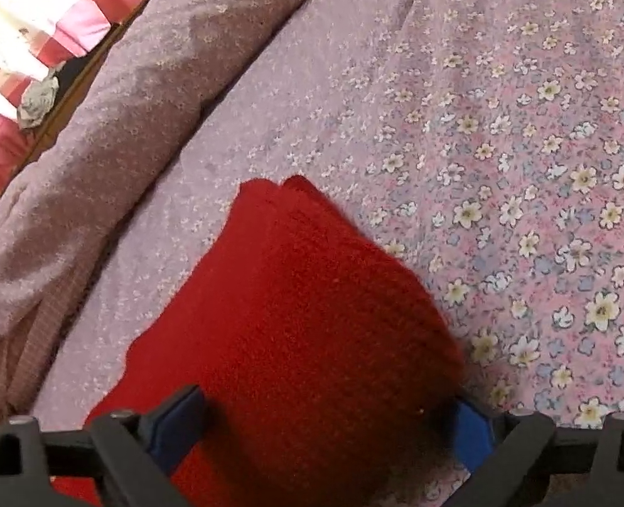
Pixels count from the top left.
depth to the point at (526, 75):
18.8 centimetres
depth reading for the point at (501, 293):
14.7 centimetres
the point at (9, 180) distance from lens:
206.4 centimetres
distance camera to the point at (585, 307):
12.2 centimetres
